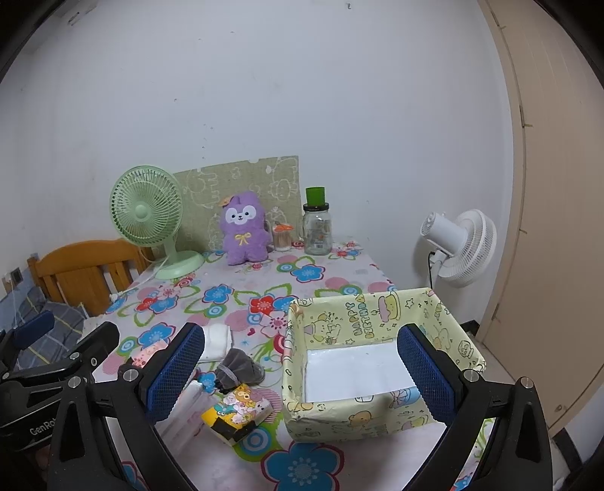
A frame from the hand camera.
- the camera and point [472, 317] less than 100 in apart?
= yes
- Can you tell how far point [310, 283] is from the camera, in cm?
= 51.9
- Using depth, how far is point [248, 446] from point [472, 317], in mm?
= 1396
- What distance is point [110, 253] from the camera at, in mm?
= 668
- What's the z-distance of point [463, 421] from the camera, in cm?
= 4.3
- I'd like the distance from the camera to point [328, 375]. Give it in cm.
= 27.6
